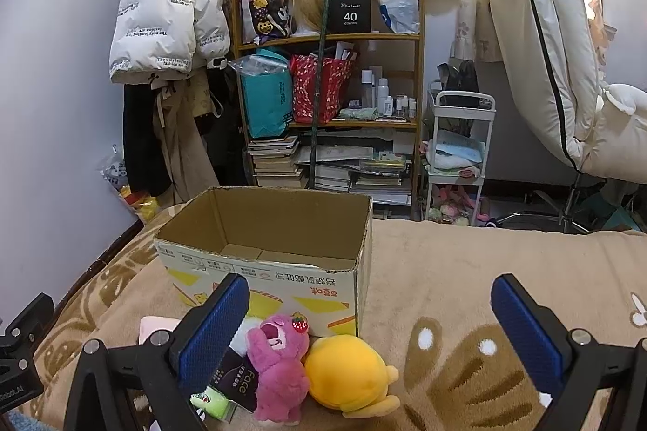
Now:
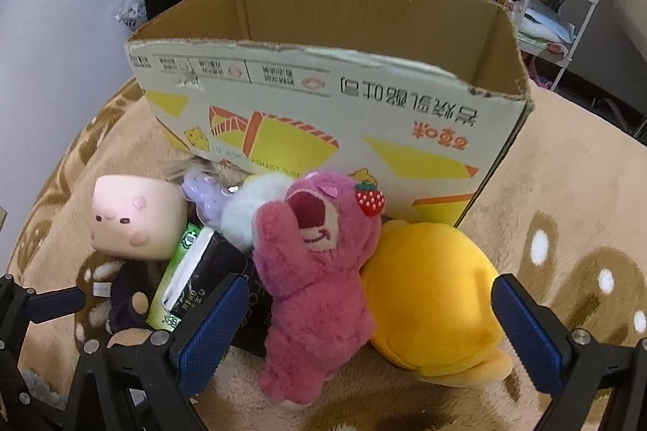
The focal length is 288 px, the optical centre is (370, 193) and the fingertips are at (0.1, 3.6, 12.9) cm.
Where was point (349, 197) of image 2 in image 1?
[289, 324]
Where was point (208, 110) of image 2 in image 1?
[212, 285]
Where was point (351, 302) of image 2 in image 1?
[295, 371]
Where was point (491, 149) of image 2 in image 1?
[348, 293]
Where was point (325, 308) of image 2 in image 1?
[283, 372]
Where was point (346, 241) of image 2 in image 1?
[289, 344]
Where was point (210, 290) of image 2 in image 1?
[225, 373]
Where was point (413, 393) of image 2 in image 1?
[349, 430]
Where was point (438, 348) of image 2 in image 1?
[347, 393]
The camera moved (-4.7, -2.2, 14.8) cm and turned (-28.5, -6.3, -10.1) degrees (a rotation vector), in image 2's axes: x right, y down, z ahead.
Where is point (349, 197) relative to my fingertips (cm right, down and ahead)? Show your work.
Same point in image 1: (289, 324)
Lens distortion: too large to triangulate
Estimated depth ≈ 12.9 cm
Right of the camera = (x - centre x) * depth / focal length = (349 - 370) * 12.9 / 288 = -0.9 cm
Down from the camera = (y - centre y) * depth / focal length = (197 - 193) * 12.9 / 288 = 0.2 cm
Offset = (right, down, depth) - fingertips = (-0.9, 0.2, 12.9) - (0.1, 3.6, 12.9) = (-1.0, -3.4, 0.0) cm
Would closing now pinch that exact spot? no
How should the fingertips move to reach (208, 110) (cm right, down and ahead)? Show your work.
Same point in image 1: (212, 285)
Lens distortion: too large to triangulate
Estimated depth ≈ 15.5 cm
Right of the camera ≈ -10.2 cm
Down from the camera ≈ -5.2 cm
Offset = (right, down, depth) - fingertips = (-10.2, -5.2, 15.5) - (0.1, 3.6, 12.9) = (-10.3, -8.8, 2.6) cm
Would closing now pinch that exact spot? no
